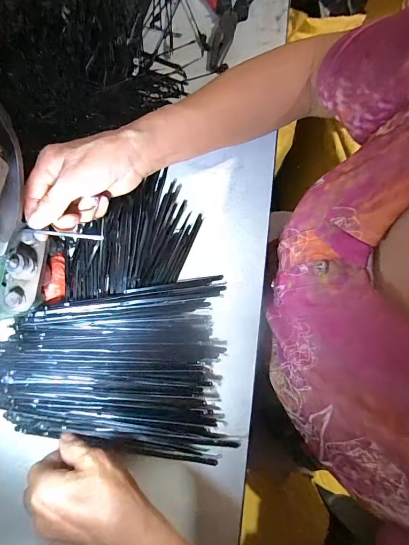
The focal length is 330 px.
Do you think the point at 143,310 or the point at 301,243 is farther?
the point at 143,310

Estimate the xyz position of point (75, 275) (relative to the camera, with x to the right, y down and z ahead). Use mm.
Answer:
(-139, 4, 338)

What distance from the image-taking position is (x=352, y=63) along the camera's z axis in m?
0.279

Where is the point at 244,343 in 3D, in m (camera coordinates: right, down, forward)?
(0.038, 0.071, 0.332)

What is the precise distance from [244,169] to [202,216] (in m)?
0.073

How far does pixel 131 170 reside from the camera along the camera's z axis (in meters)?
0.280

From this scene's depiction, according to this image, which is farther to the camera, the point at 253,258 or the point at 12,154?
the point at 253,258

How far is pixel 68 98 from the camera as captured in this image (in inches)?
13.65

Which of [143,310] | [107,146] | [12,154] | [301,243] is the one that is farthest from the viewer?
[143,310]

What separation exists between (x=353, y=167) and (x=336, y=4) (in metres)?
0.657

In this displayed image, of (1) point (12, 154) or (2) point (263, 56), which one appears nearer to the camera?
(1) point (12, 154)

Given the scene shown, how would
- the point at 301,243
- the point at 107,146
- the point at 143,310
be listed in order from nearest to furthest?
the point at 107,146 → the point at 301,243 → the point at 143,310

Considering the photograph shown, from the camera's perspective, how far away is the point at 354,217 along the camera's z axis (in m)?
0.234

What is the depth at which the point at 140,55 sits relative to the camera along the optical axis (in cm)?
39.4

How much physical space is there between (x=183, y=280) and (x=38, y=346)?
0.502 ft

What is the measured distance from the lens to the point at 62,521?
221mm

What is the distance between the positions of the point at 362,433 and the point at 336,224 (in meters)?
0.140

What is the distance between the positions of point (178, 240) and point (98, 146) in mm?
129

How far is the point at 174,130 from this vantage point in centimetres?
28.3

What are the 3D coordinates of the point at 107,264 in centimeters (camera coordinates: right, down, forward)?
(-10.5, -0.8, 33.9)

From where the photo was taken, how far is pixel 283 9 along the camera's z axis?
16.88 inches

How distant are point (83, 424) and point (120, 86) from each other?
1.219 ft

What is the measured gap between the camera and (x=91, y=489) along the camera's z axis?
8.94 inches
